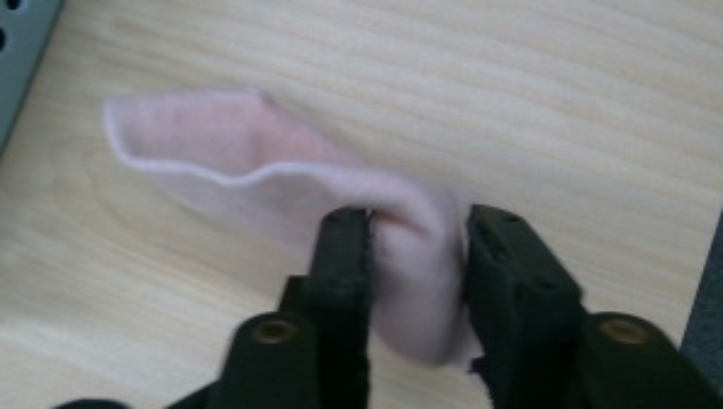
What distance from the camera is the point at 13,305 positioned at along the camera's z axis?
0.185 metres

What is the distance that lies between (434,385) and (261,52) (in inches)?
5.12

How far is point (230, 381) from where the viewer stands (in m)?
0.063

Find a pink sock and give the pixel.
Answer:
[259,169]

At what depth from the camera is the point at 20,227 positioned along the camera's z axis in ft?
0.613

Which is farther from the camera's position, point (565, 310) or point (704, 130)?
point (704, 130)

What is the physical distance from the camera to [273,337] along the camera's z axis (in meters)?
0.073

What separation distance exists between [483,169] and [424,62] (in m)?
0.043

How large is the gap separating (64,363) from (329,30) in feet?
0.486

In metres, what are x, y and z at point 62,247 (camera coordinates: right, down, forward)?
(-0.104, 0.015, 0.186)

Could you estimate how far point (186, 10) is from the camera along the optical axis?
0.192m

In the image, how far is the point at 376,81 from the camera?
0.186m

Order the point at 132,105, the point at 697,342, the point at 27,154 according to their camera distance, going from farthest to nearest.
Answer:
1. the point at 697,342
2. the point at 27,154
3. the point at 132,105

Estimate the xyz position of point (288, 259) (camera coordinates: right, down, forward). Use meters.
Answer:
(-0.025, 0.019, 0.182)

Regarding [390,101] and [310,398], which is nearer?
[310,398]

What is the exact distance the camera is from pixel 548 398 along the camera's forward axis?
0.262ft

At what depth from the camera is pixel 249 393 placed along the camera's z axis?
0.201ft

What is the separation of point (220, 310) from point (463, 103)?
11.0cm
